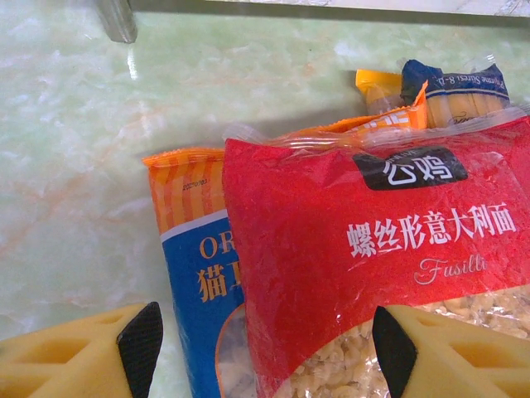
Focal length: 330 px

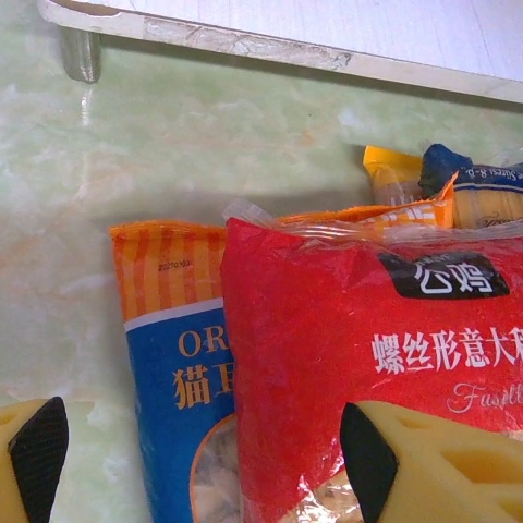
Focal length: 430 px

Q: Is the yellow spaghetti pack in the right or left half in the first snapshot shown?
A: right
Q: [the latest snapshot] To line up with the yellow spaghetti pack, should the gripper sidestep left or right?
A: left
